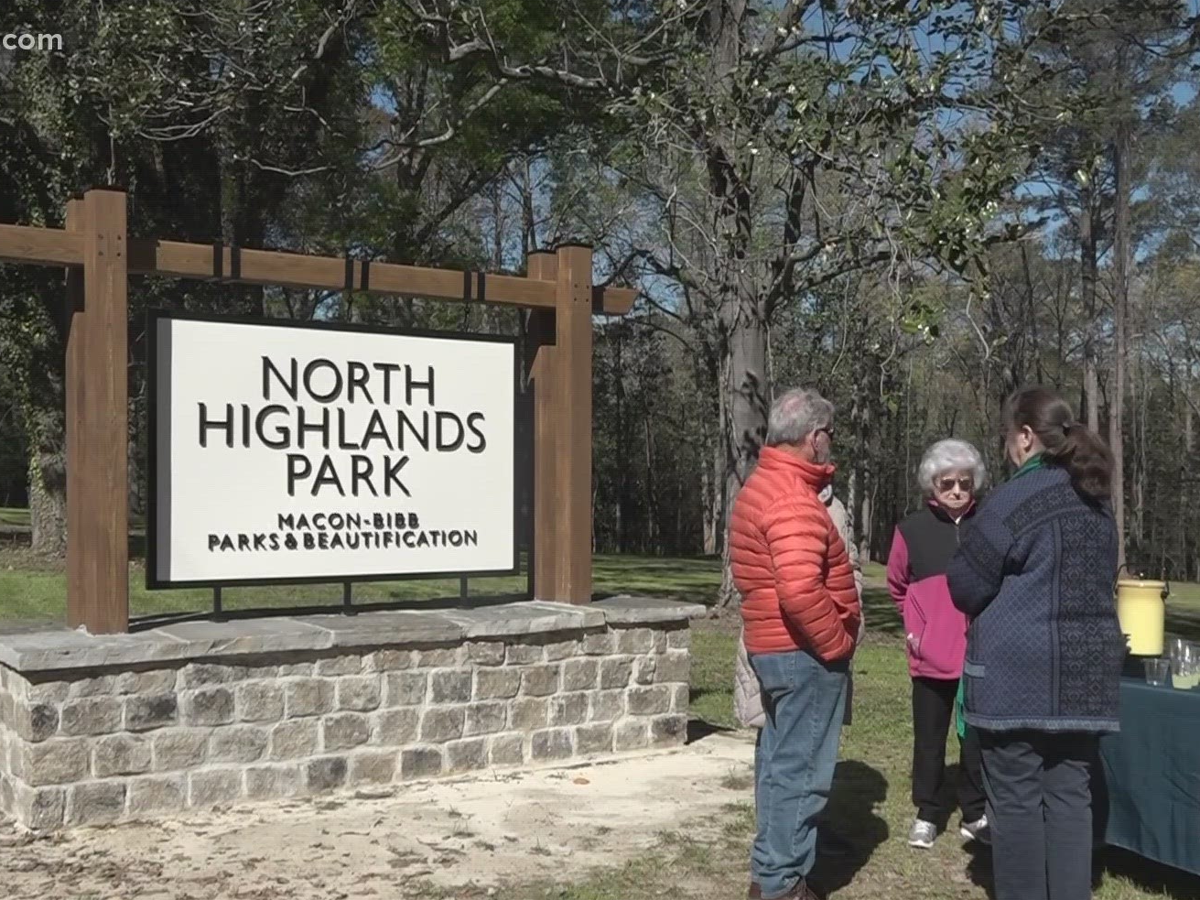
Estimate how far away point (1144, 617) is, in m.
5.406
